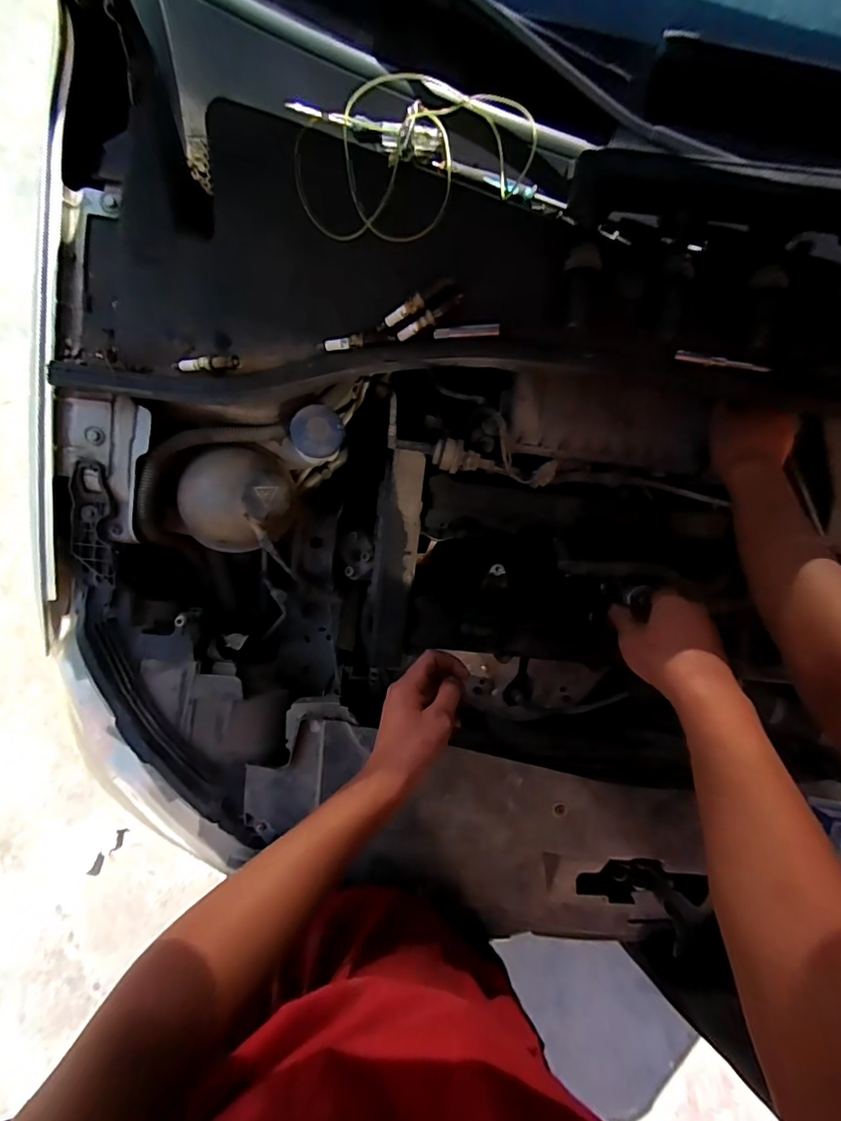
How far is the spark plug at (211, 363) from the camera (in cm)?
46.9
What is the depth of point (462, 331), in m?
0.449
